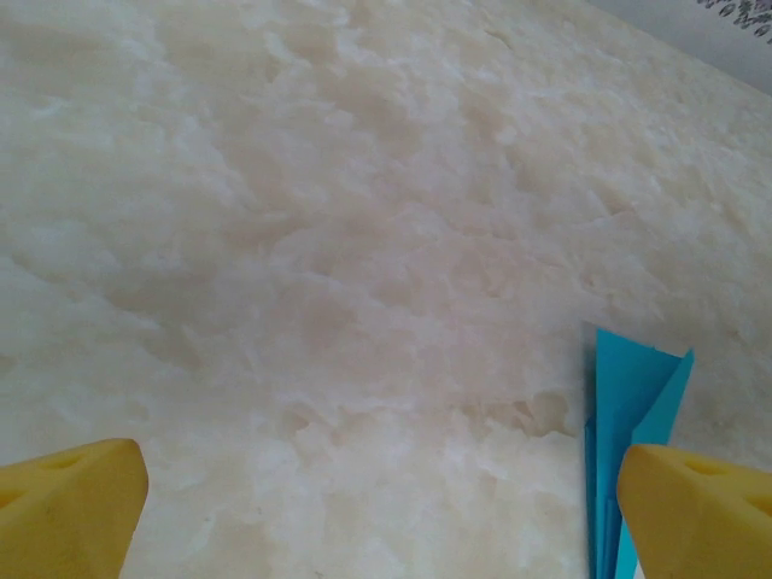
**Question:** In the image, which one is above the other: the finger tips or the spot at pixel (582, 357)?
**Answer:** The spot at pixel (582, 357)

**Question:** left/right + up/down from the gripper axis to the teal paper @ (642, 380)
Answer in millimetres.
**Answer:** Right: 166mm, down: 109mm

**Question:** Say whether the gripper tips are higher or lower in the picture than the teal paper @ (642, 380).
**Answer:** Lower

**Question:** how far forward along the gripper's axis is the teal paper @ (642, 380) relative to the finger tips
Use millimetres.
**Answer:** About 177mm

